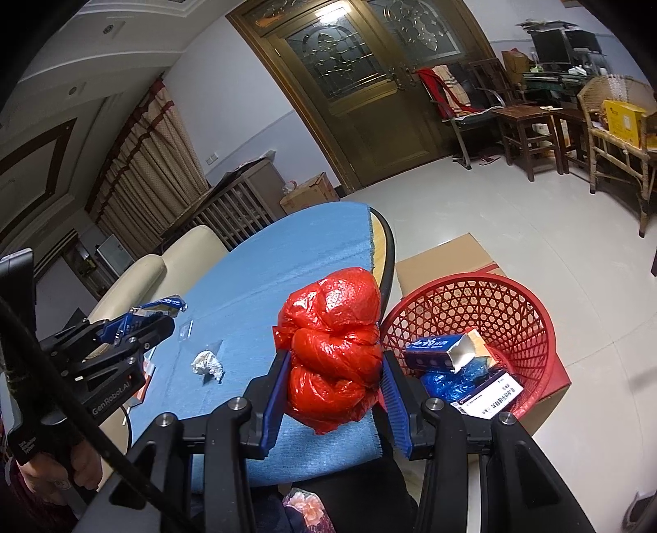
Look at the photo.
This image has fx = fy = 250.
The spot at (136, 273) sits 76 centimetres from the camera.
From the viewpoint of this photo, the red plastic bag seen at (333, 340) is 10 centimetres away.
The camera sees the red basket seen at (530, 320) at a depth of 25 centimetres.
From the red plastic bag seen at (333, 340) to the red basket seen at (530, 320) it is 30 centimetres.
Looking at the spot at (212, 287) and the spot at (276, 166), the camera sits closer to the spot at (212, 287).
